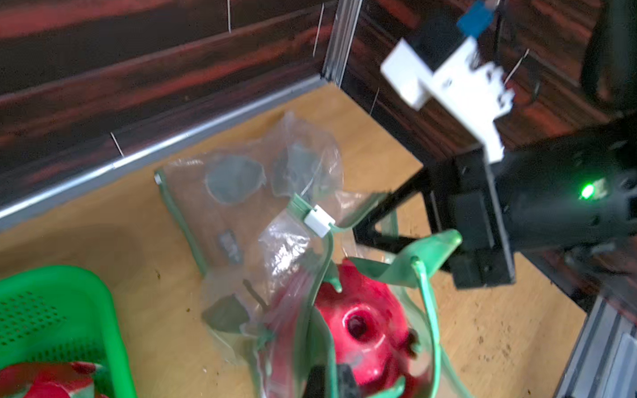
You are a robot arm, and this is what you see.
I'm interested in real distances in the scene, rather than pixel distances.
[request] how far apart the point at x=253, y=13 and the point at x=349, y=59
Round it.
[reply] About 0.28 m.
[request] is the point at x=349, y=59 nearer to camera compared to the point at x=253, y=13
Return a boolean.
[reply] False
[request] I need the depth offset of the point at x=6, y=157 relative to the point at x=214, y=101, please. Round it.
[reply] About -0.19 m.
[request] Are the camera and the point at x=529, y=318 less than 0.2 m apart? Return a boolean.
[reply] False
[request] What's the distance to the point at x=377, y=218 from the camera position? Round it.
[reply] About 0.21 m.
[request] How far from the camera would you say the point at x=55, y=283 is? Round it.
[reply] About 0.32 m.
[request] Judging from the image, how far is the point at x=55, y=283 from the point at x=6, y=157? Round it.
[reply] About 0.22 m.
